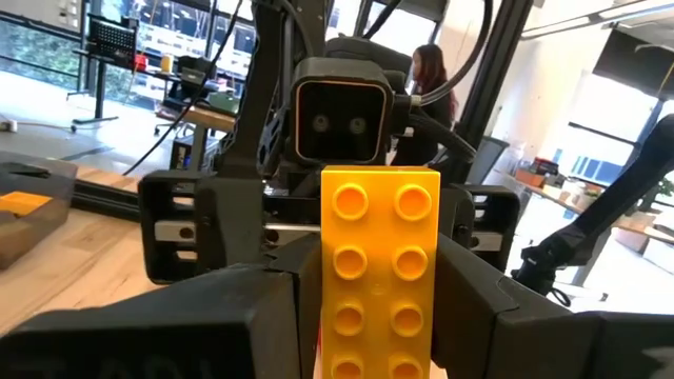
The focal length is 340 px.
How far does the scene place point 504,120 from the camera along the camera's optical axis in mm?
4067

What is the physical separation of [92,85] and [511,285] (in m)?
5.186

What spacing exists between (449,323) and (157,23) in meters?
4.711

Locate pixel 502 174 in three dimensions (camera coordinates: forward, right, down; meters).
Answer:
(4.034, 1.928, -0.219)

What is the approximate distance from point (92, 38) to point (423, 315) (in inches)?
180.88

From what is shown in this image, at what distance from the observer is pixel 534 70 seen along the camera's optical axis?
3.920 meters

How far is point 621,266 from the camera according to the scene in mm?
3671

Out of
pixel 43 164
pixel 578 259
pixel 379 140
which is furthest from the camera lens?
pixel 578 259

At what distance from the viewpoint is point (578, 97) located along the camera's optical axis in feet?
12.844

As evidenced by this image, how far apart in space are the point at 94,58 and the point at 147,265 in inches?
175.67

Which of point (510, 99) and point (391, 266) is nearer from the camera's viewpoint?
point (391, 266)

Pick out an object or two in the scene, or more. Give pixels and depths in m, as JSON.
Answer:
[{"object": "small yellow-orange studded plastic brick", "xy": [380, 276], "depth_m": 0.091}]

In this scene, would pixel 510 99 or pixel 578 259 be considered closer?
pixel 578 259

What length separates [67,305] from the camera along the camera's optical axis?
1.191ft

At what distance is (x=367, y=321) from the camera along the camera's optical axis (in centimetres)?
9.2

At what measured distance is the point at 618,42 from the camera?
388.8cm

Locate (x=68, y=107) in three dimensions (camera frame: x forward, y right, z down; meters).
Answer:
(3.904, -3.143, -0.982)

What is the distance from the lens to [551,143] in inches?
153.02
